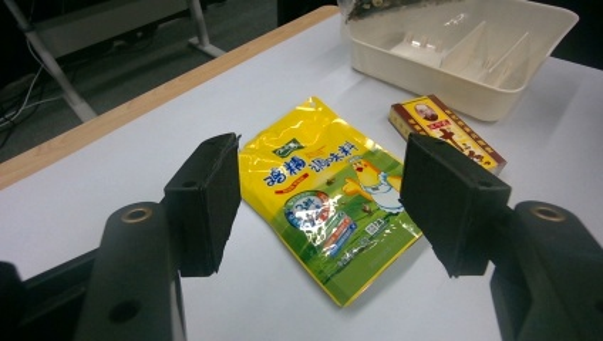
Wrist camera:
Between the pouch near x=330, y=195 and the spot at x=196, y=98, which is at greater depth? Reply in plain English.
Answer: The more distant is the spot at x=196, y=98.
Next, the distance between the spot at x=235, y=269 and the pouch near x=330, y=195. In inches, please. Reply in plain English.
Answer: 4 inches or so.
Which is closer to where the photo was taken from, the spot at x=588, y=117 or the spot at x=235, y=269? Reply in plain English.
Answer: That would be the spot at x=235, y=269.
For this image, determine the depth of the spot at x=215, y=321. In inches, please. Reply in plain English.
Answer: About 9 inches from the camera.
Can you tell how far the spot at x=101, y=183 is from the camera in inches? Reply in plain English.
Answer: I'd say 13 inches.
Give me the range from the camera to the spot at x=290, y=259. In inches, please. Reply in plain English.
Answer: 10 inches or so.
does the camera sit more than 5.8 inches from the spot at x=73, y=181
(Y/N)
Answer: Y
